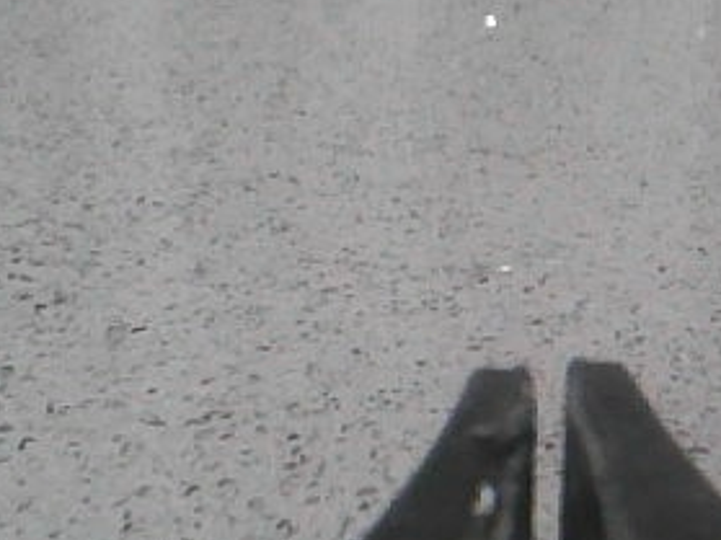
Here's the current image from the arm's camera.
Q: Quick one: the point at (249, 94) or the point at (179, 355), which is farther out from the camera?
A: point at (249, 94)
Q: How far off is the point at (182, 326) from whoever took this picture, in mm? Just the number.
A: 279
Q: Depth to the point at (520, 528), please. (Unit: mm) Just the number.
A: 103
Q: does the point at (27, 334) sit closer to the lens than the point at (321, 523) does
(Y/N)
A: N
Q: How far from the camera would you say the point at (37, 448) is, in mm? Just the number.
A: 247
